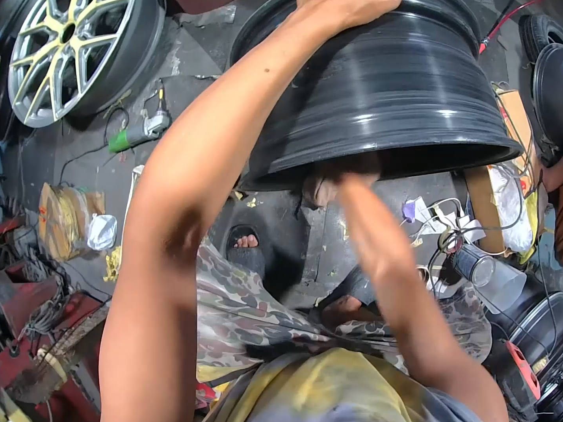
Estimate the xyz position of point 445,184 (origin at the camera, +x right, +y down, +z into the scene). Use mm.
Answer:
(493, -87, 608)

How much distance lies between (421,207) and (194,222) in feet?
2.095

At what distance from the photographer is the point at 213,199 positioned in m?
0.184

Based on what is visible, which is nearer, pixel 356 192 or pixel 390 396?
pixel 390 396

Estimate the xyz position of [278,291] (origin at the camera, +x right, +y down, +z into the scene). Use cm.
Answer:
(-1.1, 25.0, 72.1)

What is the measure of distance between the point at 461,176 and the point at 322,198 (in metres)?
0.458

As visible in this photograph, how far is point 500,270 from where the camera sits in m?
0.484

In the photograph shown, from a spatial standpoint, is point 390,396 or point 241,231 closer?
point 390,396

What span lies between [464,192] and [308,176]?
0.502m

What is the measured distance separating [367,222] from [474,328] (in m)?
0.306

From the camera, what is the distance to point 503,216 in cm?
46.6

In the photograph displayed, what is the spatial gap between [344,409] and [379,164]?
1.651ft

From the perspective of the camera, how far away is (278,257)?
0.686 meters

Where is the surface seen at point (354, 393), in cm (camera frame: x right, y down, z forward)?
(6.1, 16.5, 16.4)

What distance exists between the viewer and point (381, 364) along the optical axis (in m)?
0.238

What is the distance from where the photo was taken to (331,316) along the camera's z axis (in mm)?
609

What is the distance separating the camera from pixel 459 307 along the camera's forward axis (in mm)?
383

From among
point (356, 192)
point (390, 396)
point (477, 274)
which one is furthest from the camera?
point (477, 274)

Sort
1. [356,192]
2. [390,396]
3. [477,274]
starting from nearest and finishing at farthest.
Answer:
[390,396] < [356,192] < [477,274]

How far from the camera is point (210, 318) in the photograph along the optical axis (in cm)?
30.4

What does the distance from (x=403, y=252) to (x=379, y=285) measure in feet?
0.189

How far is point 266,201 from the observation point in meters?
0.661

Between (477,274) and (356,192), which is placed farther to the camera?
(477,274)
